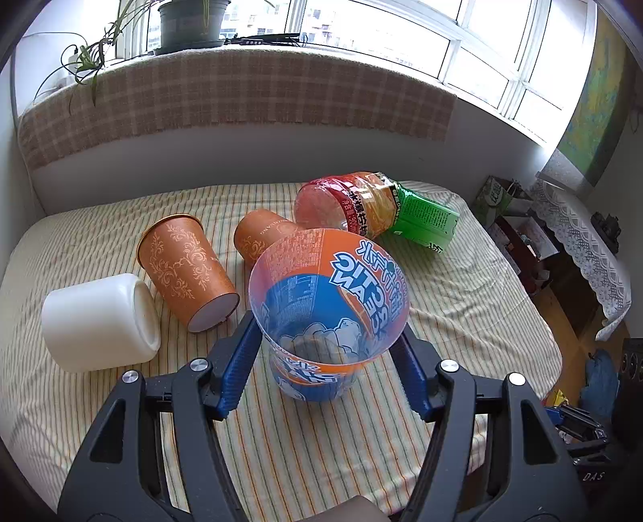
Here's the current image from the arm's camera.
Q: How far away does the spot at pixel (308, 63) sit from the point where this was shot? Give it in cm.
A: 30.7 centimetres
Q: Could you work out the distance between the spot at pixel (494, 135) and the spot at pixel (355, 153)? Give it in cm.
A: 44.0 centimetres
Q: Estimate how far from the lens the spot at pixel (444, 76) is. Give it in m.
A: 1.024 metres
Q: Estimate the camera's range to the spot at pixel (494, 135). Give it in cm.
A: 51.2 centimetres
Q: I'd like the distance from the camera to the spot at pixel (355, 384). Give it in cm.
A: 18.5 centimetres
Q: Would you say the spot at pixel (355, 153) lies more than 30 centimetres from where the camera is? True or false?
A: True
